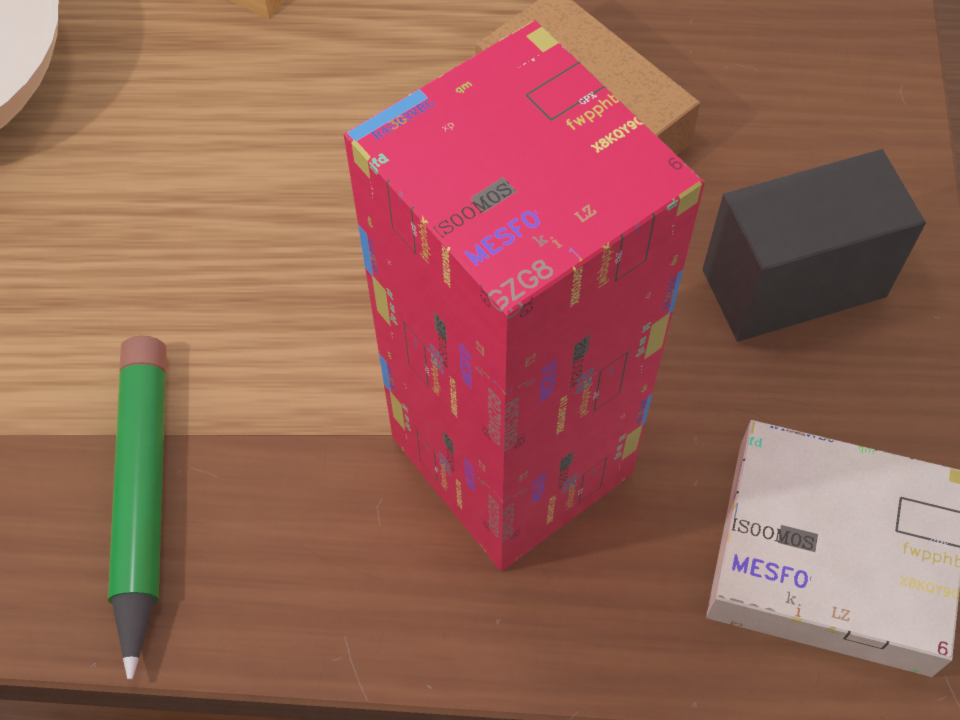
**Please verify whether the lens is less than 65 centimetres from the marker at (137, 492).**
Yes

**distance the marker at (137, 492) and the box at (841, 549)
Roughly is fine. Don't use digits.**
Twenty-seven centimetres

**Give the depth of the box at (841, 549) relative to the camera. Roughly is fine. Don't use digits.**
Forty-seven centimetres

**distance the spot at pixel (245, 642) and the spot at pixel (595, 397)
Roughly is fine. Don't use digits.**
Seventeen centimetres

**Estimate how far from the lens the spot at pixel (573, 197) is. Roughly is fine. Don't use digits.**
Thirty-four centimetres

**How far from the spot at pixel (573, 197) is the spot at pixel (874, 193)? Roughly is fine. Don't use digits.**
Twenty-two centimetres

